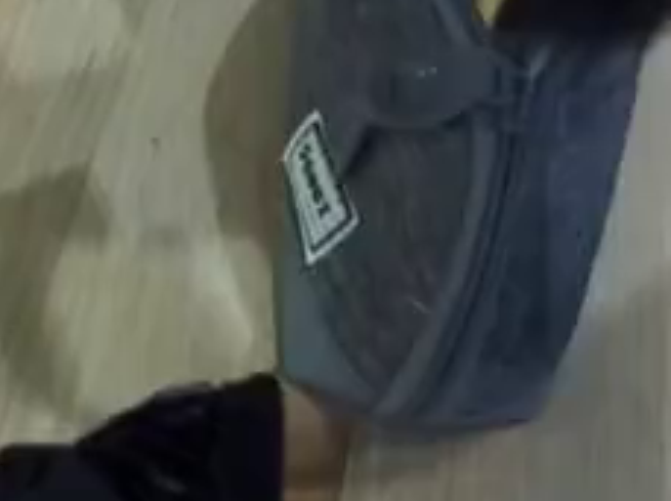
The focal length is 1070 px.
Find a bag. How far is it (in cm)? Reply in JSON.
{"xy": [455, 118], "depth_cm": 24.2}
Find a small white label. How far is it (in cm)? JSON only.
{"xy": [317, 197], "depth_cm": 28.1}
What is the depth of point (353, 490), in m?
0.286
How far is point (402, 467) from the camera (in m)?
0.292
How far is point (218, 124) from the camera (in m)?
0.336
